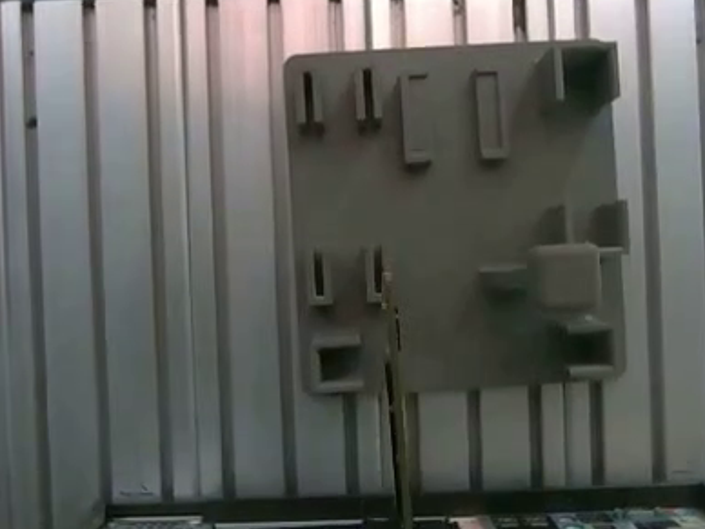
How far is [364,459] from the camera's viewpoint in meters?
0.46

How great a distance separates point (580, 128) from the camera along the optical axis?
456mm

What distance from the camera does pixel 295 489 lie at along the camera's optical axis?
459mm

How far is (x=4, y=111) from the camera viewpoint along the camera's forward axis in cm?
46.7

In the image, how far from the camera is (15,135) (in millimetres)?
466

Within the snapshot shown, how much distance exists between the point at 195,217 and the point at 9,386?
16.1 cm

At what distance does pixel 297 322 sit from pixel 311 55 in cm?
17.0

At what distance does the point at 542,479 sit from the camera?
0.46 metres

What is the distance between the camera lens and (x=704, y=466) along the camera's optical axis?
45.7cm

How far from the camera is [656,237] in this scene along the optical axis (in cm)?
46.1

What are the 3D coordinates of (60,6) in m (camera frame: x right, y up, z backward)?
(-0.188, 0.167, -0.468)

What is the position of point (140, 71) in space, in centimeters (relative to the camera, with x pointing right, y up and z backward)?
(-13.6, 12.4, -46.6)

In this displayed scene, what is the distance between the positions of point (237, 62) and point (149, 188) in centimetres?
9.8

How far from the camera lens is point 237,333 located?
1.516ft

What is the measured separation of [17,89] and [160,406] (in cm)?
22.4

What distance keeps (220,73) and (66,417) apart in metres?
0.24

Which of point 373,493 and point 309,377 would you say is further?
point 373,493

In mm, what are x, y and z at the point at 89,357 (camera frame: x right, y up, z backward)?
(-168, -60, -462)

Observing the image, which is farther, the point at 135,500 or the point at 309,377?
the point at 135,500

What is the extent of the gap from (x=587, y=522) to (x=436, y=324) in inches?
5.82

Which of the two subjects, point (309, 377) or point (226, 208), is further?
point (226, 208)
